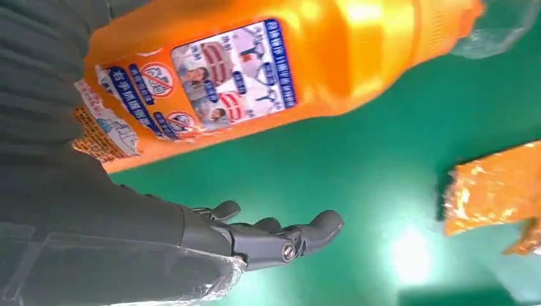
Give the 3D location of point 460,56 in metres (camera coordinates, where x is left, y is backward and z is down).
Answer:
(-0.134, -0.193, -0.070)

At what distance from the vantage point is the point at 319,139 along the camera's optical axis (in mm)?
233

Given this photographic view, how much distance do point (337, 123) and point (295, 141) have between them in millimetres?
37

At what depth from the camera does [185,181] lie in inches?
10.01

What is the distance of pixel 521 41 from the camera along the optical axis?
0.623 ft

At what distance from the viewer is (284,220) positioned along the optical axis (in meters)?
0.306

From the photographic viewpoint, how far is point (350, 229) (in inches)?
13.05

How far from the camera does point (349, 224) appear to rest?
0.323m

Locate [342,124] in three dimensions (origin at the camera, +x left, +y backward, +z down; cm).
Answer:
(-5.8, -22.4, -2.5)

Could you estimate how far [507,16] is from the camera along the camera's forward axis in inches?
6.99

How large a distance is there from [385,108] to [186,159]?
168mm

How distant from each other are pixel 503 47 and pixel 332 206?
0.193 meters

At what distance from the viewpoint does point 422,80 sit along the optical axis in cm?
20.3

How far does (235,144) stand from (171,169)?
0.063 metres

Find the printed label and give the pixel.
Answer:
(226,73)
